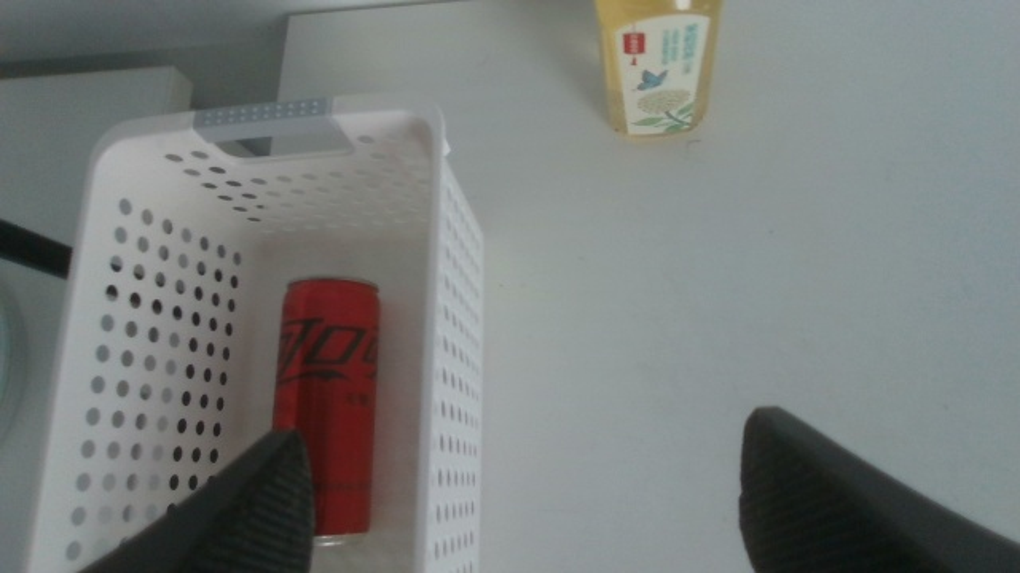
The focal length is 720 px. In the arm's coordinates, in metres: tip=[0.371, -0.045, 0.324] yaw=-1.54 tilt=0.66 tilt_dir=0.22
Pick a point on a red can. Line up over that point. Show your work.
Red can: at (324, 406)
Going straight down, the gripper lands at: (604, 489)
Gap right in the picture ≈ -0.145 m
Gap up in the picture ≈ 0.046 m
Picture right, in the arm's axes = (cos(yaw), sin(yaw)) = (cos(-1.54), sin(-1.54)) = (0.031, -1.000)
Picture up, in the arm's axes = (-sin(yaw), cos(yaw)) = (1.000, 0.031)
Move = gap right × picture right + gap up × picture up = -0.145 × (0.031, -1.000) + 0.046 × (1.000, 0.031) = (0.042, 0.146) m
Goal = tip + move = (0.371, -0.045) + (0.042, 0.146) = (0.413, 0.101) m
Distance to move = √(0.042² + 0.146²) = 0.152 m
Lined up to begin with (within 0.02 m)? 0.152 ≥ 0.02, so no
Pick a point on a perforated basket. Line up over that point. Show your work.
Perforated basket: at (211, 225)
Going straight down, the gripper lands at: (604, 489)
Gap right in the picture ≈ -0.221 m
Gap up in the picture ≈ 0.158 m
Picture right, in the arm's axes = (cos(yaw), sin(yaw)) = (cos(-1.54), sin(-1.54)) = (0.031, -1.000)
Picture up, in the arm's axes = (-sin(yaw), cos(yaw)) = (1.000, 0.031)
Move = gap right × picture right + gap up × picture up = -0.221 × (0.031, -1.000) + 0.158 × (1.000, 0.031) = (0.151, 0.226) m
Goal = tip + move = (0.371, -0.045) + (0.151, 0.226) = (0.522, 0.181) m
Distance to move = √(0.151² + 0.226²) = 0.272 m
Lined up to begin with (within 0.02 m)? 0.272 ≥ 0.02, so no
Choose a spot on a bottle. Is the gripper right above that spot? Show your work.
Bottle: at (660, 32)
Going straight down, the gripper lands at: (604, 489)
Gap right in the picture ≈ 0.042 m
Gap up in the picture ≈ 0.199 m
Picture right, in the arm's axes = (cos(yaw), sin(yaw)) = (cos(-1.54), sin(-1.54)) = (0.031, -1.000)
Picture up, in the arm's axes = (-sin(yaw), cos(yaw)) = (1.000, 0.031)
Move = gap right × picture right + gap up × picture up = 0.042 × (0.031, -1.000) + 0.199 × (1.000, 0.031) = (0.200, -0.036) m
Goal = tip + move = (0.371, -0.045) + (0.200, -0.036) = (0.571, -0.081) m
Distance to move = √(0.200² + (-0.036)²) = 0.203 m
Lined up (within 0.02 m)? 0.203 ≥ 0.02, so no
